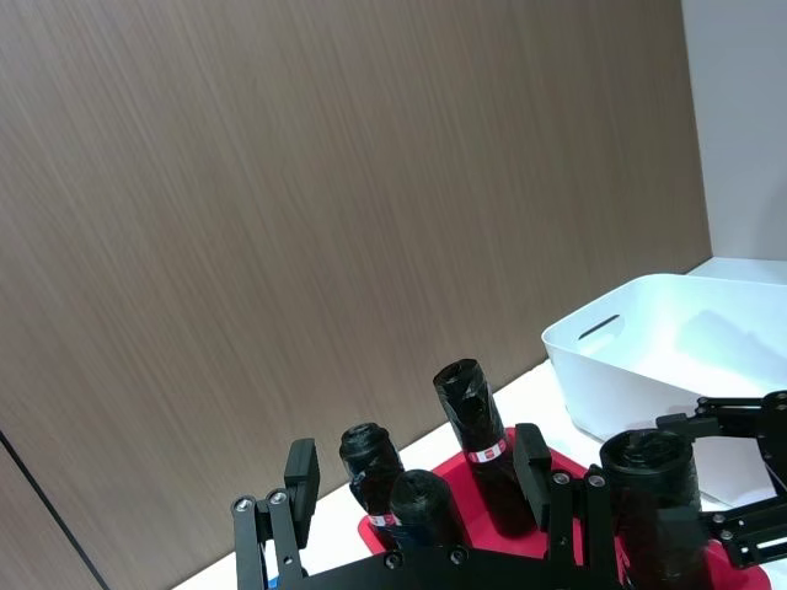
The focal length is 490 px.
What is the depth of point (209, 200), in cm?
47.8
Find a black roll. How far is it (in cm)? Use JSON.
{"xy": [422, 498], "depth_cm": 27.8}
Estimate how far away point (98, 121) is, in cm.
42.9
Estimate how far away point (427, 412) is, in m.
0.625
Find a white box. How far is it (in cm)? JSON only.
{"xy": [665, 341], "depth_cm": 59.6}
